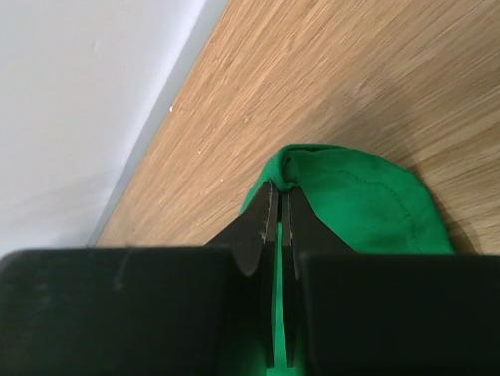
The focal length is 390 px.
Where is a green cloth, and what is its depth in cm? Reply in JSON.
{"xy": [372, 201], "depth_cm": 17.6}
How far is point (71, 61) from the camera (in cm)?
29.3
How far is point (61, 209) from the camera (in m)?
0.631
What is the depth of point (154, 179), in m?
0.428
